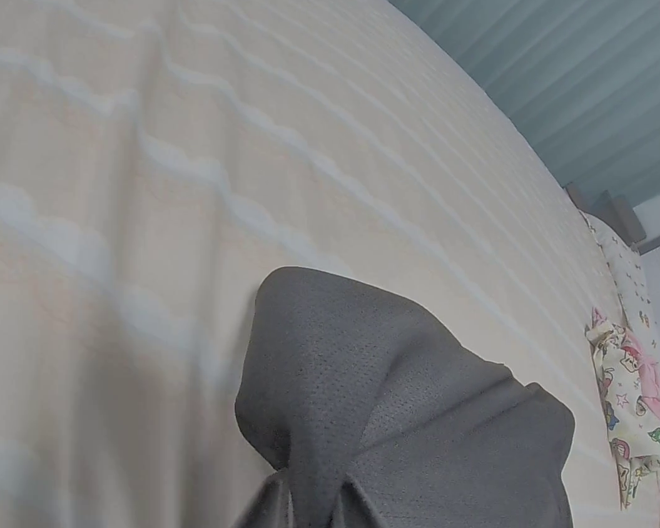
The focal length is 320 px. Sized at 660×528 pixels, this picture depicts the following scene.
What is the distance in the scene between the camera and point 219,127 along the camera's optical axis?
0.583 ft

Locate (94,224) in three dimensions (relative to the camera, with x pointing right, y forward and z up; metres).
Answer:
(-0.092, 0.109, 0.018)

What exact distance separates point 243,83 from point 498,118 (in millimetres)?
981

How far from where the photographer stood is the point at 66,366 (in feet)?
0.269

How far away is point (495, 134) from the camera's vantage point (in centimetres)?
71.5

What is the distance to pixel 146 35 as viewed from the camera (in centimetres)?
17.8

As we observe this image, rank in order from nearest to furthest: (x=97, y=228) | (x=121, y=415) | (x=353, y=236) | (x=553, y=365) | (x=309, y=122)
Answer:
(x=121, y=415)
(x=97, y=228)
(x=353, y=236)
(x=309, y=122)
(x=553, y=365)

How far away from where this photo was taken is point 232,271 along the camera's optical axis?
5.51 inches

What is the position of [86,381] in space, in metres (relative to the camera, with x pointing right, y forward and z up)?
(-0.079, 0.084, -0.036)

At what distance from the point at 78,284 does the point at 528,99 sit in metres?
1.762

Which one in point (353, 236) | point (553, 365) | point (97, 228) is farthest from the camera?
point (553, 365)

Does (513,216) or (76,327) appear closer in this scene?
(76,327)

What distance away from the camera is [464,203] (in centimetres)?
34.8

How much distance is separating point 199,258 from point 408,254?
14.7 centimetres

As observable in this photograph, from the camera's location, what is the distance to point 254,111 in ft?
0.673

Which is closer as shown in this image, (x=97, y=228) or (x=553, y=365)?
(x=97, y=228)

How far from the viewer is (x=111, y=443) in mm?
79

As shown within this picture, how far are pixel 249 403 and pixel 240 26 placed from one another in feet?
1.026

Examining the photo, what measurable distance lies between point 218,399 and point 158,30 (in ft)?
0.802

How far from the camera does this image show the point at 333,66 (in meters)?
0.323

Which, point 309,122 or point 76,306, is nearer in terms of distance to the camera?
point 76,306

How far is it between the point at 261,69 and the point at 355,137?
0.304 ft

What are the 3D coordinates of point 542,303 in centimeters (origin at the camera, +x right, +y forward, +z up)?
(28.0, 38.4, -4.5)
